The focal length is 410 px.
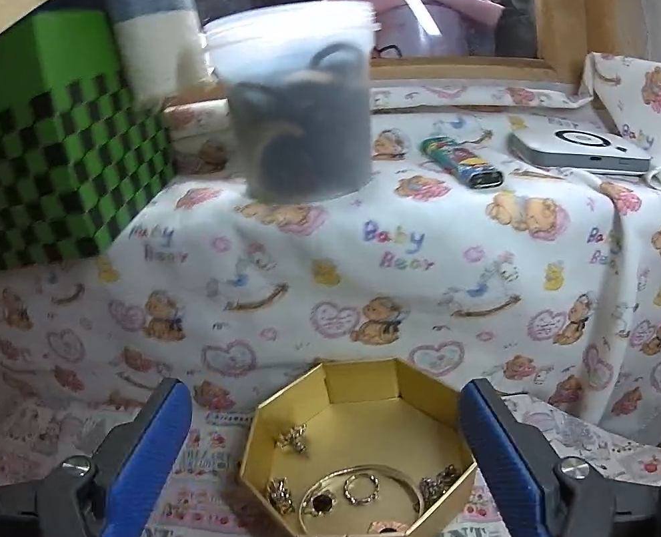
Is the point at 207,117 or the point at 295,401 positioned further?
the point at 207,117

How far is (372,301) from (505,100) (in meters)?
0.192

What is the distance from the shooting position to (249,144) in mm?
214

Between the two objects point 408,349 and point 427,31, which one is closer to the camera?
point 408,349

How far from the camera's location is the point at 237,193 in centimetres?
24.1

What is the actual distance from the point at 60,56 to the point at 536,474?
0.243 metres

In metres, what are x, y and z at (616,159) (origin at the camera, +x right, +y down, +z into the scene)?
(0.189, -0.072, 0.215)

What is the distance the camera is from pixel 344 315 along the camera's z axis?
239mm

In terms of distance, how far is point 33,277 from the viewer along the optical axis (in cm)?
22.8

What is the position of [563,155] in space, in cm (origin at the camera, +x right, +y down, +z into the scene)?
(14.8, -7.2, 22.3)

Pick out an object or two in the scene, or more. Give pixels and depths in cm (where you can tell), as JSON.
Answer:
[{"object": "white power bank", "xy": [580, 151], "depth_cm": 22.1}, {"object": "lighter", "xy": [460, 161], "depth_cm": 23.0}, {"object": "gold octagonal box", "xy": [360, 385], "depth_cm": 26.4}, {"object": "bangle", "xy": [397, 473]}, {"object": "ring", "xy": [361, 489]}]

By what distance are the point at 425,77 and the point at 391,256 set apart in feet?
0.612

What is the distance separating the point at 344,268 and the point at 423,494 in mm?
136

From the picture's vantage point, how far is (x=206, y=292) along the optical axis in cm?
23.2

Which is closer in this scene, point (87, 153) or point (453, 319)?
point (87, 153)

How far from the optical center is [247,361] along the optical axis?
25.6cm

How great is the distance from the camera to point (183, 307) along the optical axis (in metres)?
0.237

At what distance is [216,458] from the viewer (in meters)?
0.242
